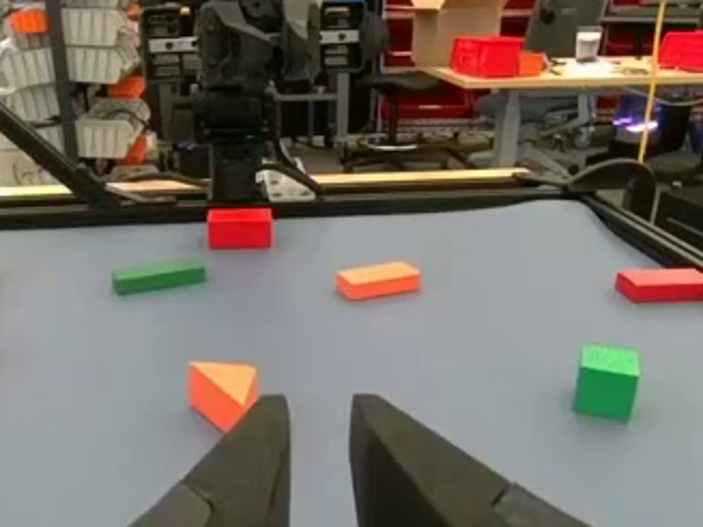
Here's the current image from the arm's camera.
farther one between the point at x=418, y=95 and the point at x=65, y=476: The point at x=418, y=95.
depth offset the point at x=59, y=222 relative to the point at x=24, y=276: 11 cm.
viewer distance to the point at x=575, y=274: 60 cm.
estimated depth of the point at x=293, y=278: 57 cm.
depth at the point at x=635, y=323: 52 cm.
